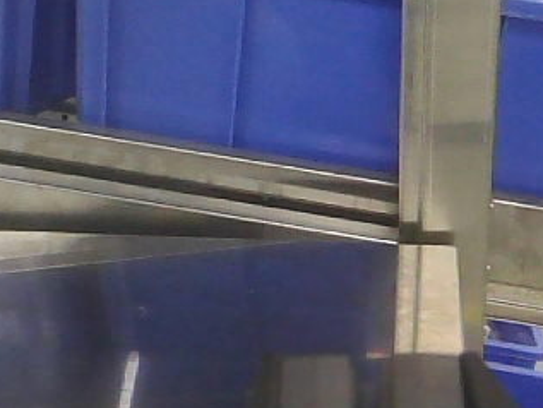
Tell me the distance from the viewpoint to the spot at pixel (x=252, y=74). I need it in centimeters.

64.4 cm

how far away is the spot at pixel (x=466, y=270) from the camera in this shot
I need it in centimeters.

58.6 cm

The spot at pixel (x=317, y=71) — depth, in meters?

0.636 m

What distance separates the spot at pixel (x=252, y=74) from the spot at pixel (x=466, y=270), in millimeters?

217 mm

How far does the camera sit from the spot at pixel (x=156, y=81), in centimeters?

65.7 cm

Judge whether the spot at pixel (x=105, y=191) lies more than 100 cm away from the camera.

no

